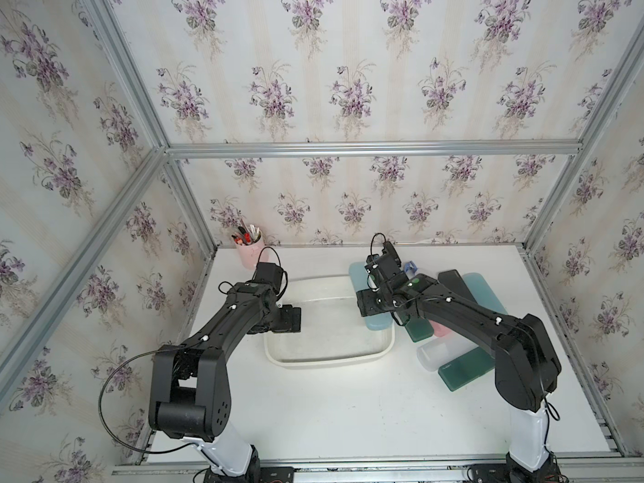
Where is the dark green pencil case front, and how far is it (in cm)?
(457, 373), 90.9 cm
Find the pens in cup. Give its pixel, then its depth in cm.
(242, 236), 109.6 cm
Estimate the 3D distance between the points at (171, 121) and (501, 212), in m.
1.064
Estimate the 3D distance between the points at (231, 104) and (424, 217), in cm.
69.4
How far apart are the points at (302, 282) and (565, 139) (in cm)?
88.9
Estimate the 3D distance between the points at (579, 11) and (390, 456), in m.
1.108
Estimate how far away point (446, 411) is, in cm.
86.1
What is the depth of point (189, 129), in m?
0.934
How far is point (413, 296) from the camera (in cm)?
64.1
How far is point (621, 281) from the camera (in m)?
0.877
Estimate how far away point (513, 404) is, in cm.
54.3
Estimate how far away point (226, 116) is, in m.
0.910
